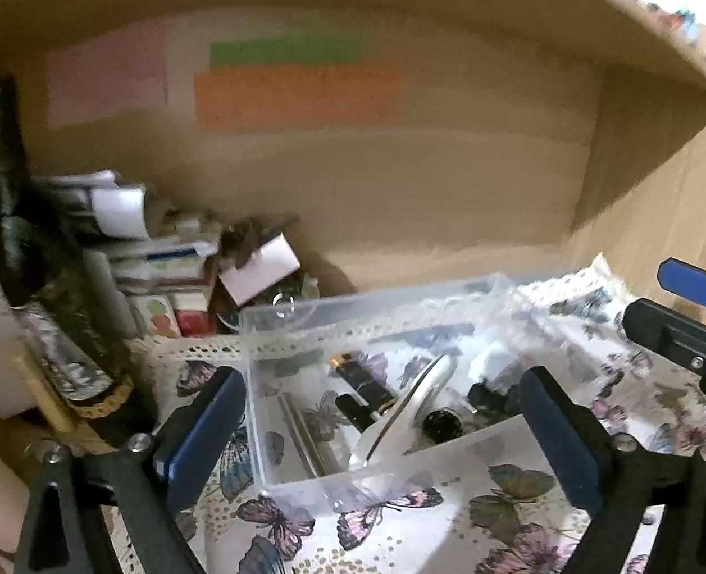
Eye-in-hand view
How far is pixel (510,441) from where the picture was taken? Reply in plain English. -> I'd estimate 207 mm.
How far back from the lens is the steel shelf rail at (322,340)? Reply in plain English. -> I don't see any steel shelf rail in this image.
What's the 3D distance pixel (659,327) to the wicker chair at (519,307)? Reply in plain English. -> I don't see a wicker chair.
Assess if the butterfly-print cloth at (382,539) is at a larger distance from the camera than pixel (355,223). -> No
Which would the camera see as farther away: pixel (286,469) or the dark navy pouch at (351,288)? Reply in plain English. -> I can't tell, because I don't see any dark navy pouch.
